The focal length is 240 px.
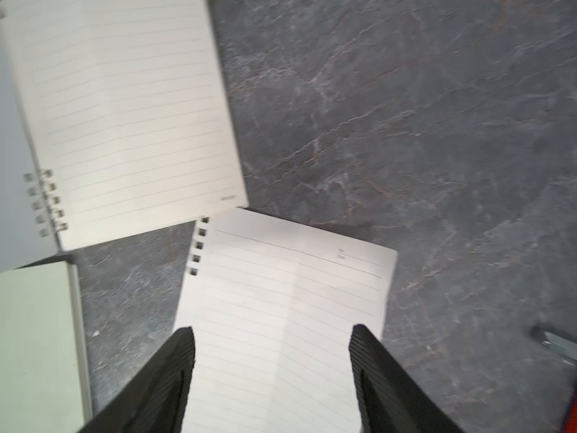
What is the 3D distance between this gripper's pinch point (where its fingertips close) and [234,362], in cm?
10.7

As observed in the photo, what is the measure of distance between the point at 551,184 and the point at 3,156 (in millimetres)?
429

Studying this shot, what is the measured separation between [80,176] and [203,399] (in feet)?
0.619

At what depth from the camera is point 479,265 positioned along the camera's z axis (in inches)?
7.55

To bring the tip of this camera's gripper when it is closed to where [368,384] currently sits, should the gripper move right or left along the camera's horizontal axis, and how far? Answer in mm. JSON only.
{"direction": "right", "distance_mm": 33}

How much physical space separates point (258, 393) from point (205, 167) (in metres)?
0.164

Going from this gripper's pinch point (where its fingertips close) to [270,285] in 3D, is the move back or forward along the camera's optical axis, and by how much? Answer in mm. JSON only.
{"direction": "forward", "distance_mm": 89}

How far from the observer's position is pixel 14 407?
17.5 centimetres

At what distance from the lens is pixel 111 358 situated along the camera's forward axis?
0.180 meters

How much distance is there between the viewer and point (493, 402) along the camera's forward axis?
0.623 ft

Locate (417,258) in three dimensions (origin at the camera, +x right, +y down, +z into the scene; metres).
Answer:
(0.096, 0.029, 0.190)

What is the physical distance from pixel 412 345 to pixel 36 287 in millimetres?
289

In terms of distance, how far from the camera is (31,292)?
17.6 cm

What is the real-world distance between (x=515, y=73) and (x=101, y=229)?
0.341 meters

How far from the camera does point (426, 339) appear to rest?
0.189 meters

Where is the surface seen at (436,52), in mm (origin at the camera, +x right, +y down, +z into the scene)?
(114, -119, 194)

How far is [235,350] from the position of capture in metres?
0.182

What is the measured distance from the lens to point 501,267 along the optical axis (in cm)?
19.2

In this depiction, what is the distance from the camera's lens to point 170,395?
0.077 meters

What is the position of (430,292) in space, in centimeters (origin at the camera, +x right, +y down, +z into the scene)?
(10.4, 5.2, 19.0)

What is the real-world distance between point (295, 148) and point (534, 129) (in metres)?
0.180

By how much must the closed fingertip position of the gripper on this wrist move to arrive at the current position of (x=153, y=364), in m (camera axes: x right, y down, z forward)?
(-0.035, -0.006, -0.023)
